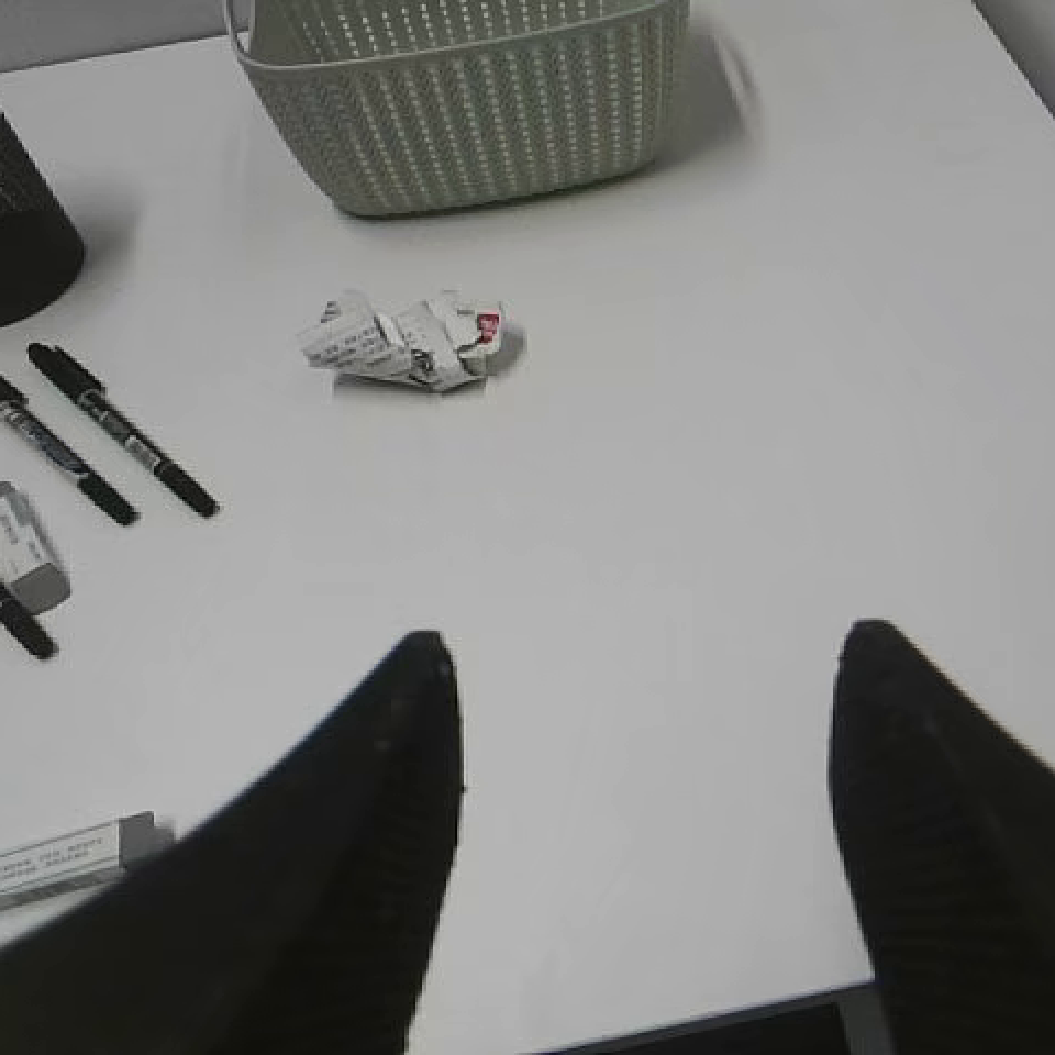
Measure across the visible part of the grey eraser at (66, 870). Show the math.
True size ≈ 1.6 cm
Opposite edges: (57, 837), (72, 890)
Size in the image = sqrt((72 - 57)^2 + (890 - 837)^2) = 55 px
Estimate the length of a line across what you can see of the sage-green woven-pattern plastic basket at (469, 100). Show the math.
True size ≈ 17.2 cm
Opposite edges: (267, 108), (669, 108)
Size in the image = 669 - 267 = 402 px
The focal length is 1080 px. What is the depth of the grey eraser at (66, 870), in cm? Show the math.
Distance from the camera = focal length * true size / size in the image = 1080 * 1.6 / 55 = 31.4 cm
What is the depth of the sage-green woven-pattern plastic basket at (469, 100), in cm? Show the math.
Distance from the camera = focal length * true size / size in the image = 1080 * 17.2 / 402 = 46.2 cm
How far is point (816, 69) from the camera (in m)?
0.56
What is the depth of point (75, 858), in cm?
32.6
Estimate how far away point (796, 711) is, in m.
0.35
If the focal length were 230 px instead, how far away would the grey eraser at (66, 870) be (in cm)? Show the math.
Distance from the camera = focal length * true size / size in the image = 230 * 1.6 / 55 = 6.7 cm
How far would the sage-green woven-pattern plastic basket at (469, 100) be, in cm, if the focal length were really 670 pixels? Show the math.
Distance from the camera = focal length * true size / size in the image = 670 * 17.2 / 402 = 28.7 cm
